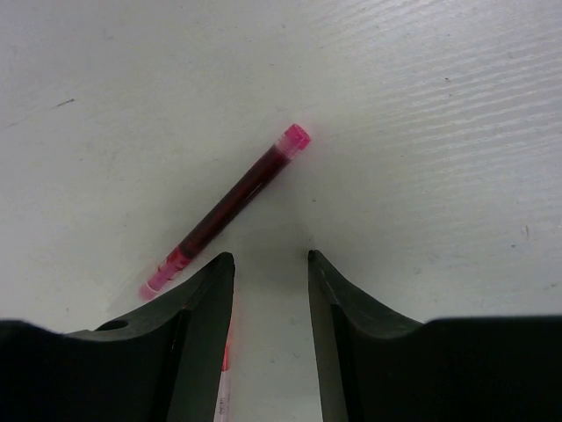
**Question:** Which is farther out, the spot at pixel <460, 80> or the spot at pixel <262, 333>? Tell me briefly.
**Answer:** The spot at pixel <262, 333> is more distant.

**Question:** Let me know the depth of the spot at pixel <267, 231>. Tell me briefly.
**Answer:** 0.151 m, roughly.

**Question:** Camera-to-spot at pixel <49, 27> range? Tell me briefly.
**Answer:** 0.139 m.

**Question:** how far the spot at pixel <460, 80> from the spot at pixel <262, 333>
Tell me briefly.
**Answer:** Just about 0.136 m.

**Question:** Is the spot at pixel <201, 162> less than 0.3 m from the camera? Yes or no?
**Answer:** yes

